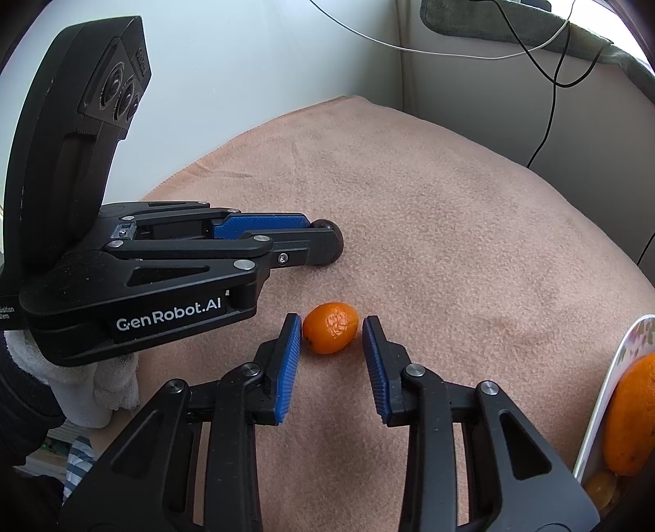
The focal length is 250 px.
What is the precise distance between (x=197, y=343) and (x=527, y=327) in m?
0.191

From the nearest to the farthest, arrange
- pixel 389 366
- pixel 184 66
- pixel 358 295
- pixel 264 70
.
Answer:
1. pixel 389 366
2. pixel 358 295
3. pixel 184 66
4. pixel 264 70

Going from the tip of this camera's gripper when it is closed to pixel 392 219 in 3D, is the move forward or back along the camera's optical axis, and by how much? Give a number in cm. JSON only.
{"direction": "forward", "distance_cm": 3.6}

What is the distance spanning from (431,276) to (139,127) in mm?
298

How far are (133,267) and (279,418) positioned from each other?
6.5 cm

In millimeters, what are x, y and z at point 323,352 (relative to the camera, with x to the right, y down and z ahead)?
(-2, 45, 115)

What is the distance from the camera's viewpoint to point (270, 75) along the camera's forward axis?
240 millimetres

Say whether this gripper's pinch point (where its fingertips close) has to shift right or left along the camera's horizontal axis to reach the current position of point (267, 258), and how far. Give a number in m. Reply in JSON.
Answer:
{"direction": "left", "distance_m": 0.026}

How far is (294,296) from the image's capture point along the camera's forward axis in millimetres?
144

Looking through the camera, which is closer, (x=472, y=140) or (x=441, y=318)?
(x=441, y=318)

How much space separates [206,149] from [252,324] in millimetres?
228

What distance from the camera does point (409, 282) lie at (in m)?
0.137

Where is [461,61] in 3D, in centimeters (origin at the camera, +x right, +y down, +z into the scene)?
(19.7, -29.2, 24.9)

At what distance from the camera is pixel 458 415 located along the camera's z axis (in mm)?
62

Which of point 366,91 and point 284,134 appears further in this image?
point 366,91

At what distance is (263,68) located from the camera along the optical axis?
0.229 m

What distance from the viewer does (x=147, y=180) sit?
22.2cm

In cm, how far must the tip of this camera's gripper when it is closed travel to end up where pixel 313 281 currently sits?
3.1

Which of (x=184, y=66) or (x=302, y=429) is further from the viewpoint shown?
(x=184, y=66)

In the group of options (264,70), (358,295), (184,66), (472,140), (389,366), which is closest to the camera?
(389,366)

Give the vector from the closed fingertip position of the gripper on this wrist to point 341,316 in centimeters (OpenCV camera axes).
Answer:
(0.5, -0.9, -1.4)

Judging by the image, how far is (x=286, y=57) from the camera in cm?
23.4

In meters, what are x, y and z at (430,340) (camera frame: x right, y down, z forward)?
(0.051, 0.041, 0.115)

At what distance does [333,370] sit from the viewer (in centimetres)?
11.4

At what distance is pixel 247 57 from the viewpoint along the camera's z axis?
205 millimetres

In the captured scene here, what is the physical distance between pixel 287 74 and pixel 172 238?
0.850 feet

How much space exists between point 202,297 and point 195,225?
0.075 m
